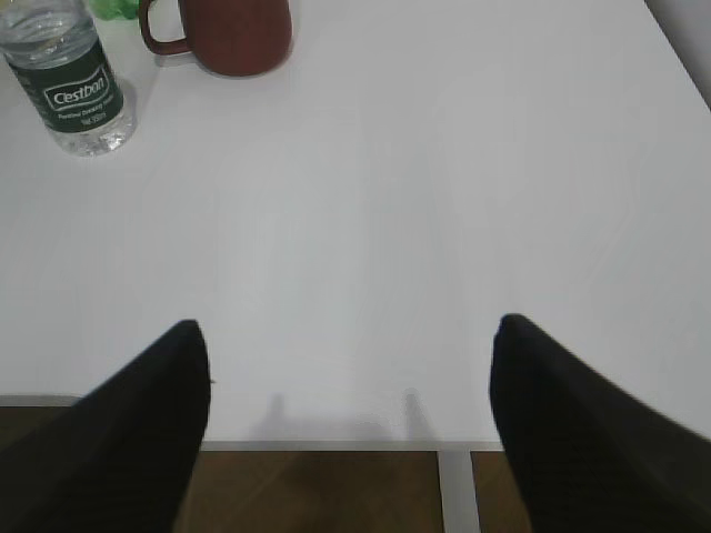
Query: To center the gripper on the bottle at (50, 44), go left or right? Tell me briefly.
Result: Confirmed: left.
Query: Measure how far the bottle at (50, 44) sits above or below the gripper's centerline in the wrist view. Use centimetres. No need to be exact. Answer in a sentence.
Result: Nudge it 5 cm up.
Query: distance from camera to the bottle at (50, 44) (centimetres)? No need to be exact. Tell me briefly.
Result: Close to 34 cm.
